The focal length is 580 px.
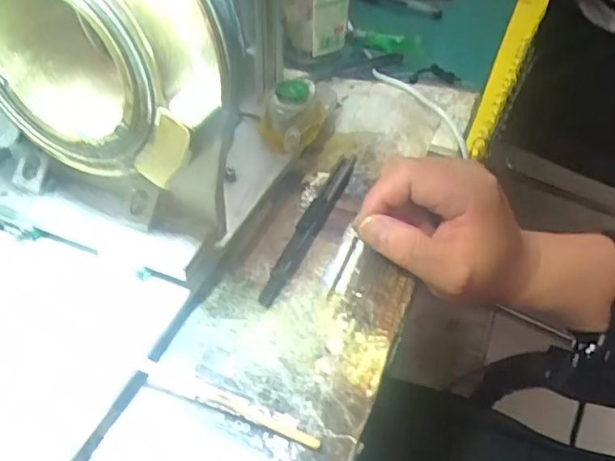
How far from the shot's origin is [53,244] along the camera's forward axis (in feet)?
1.049

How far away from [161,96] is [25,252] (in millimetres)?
164

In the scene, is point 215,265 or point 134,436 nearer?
point 134,436

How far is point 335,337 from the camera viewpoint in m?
0.311

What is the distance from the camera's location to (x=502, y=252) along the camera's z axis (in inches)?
12.88

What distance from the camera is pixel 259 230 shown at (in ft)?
1.198

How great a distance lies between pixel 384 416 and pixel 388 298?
17.3 centimetres

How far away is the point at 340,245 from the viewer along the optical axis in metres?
0.363

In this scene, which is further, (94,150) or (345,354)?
(345,354)

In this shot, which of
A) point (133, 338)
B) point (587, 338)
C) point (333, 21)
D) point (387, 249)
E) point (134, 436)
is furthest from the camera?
point (333, 21)

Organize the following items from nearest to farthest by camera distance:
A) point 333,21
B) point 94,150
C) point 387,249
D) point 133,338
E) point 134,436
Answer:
point 94,150 < point 134,436 < point 133,338 < point 387,249 < point 333,21

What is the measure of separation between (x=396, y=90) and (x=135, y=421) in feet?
1.090

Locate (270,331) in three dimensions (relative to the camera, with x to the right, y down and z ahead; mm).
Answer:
(-20, 53, 308)

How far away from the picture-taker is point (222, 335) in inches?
12.04

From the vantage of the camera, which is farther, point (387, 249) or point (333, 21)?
point (333, 21)

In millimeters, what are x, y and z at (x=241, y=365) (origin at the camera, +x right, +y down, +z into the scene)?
(-33, 68, 293)

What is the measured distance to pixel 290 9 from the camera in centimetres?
51.6

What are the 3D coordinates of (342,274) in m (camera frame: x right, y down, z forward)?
(0.021, 0.026, 0.348)

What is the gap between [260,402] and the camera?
0.281 m

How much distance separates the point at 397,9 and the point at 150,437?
51.5cm

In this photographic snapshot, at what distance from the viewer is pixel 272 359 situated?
0.296 meters

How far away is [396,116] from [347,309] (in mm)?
195

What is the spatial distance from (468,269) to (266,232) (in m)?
0.126
